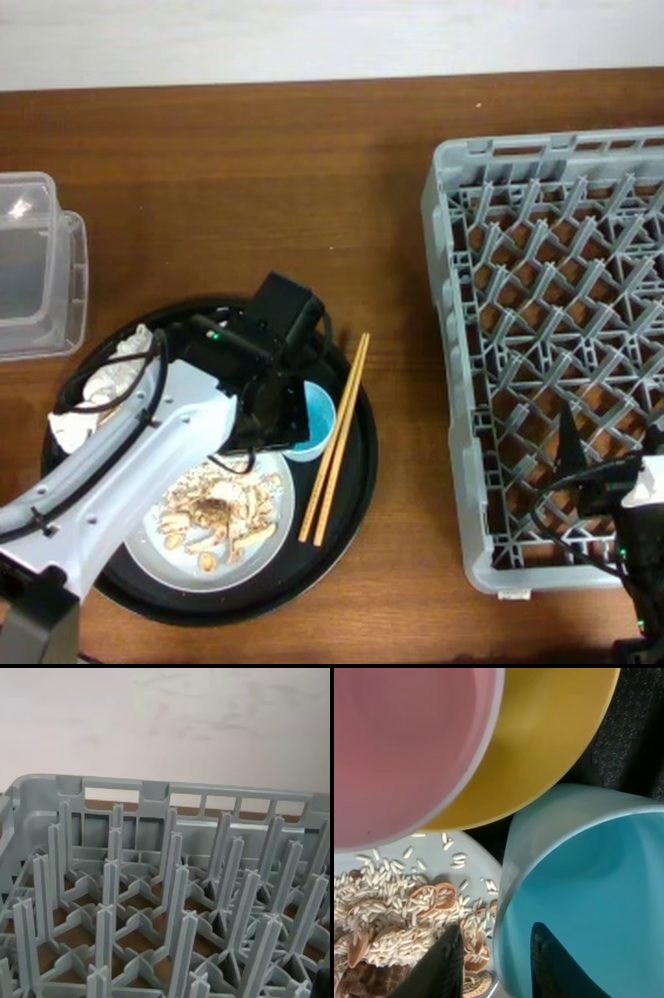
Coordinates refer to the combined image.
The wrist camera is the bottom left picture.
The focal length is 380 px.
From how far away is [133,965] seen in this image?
11.42 inches

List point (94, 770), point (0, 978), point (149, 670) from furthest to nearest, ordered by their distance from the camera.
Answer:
point (94, 770)
point (149, 670)
point (0, 978)

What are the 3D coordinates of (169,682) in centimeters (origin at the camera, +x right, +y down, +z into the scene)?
(0.5, -21.6, 55.8)

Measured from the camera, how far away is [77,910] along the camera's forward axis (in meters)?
0.335

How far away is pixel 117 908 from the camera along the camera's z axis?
359mm

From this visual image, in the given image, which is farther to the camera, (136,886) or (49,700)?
(49,700)

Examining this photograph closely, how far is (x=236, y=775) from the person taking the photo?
0.632m

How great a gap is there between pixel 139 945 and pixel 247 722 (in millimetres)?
403

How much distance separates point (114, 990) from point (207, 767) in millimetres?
427

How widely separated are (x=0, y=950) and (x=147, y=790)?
23.1 cm

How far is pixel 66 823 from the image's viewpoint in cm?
42.3

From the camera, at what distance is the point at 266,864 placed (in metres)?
0.436

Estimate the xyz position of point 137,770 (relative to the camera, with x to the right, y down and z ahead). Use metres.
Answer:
(-0.044, -0.099, 0.613)

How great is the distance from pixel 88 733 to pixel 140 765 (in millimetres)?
95

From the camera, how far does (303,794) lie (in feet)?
1.445

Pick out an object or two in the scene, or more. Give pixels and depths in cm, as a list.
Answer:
- dishwasher rack (224, 872): 36.7 cm

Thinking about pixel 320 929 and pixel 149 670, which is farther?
pixel 149 670

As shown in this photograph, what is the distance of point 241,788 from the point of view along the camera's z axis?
16.96 inches
